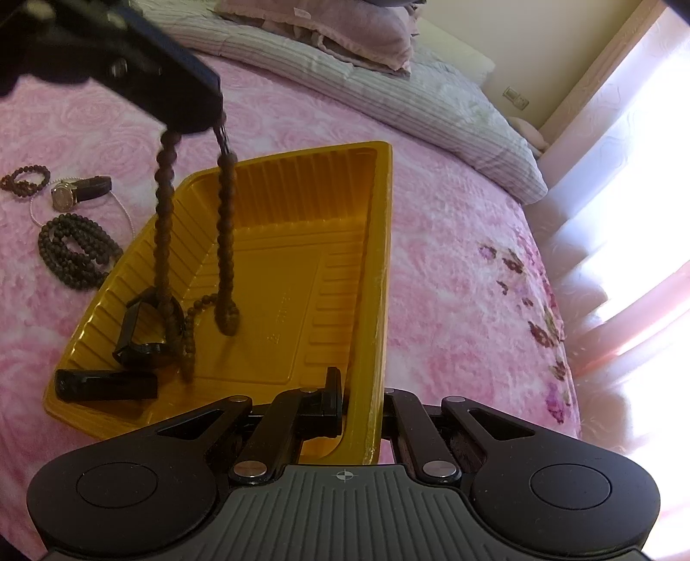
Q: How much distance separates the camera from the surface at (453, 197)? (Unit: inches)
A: Roughly 22.2 in.
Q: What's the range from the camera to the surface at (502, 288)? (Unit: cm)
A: I'd estimate 45.5 cm.
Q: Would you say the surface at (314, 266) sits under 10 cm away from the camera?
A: No
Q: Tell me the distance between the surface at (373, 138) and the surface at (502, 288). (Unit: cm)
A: Approximately 37.2 cm.
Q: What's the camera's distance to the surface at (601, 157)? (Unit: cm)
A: Around 100.8 cm.
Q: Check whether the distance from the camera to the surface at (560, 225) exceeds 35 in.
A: Yes
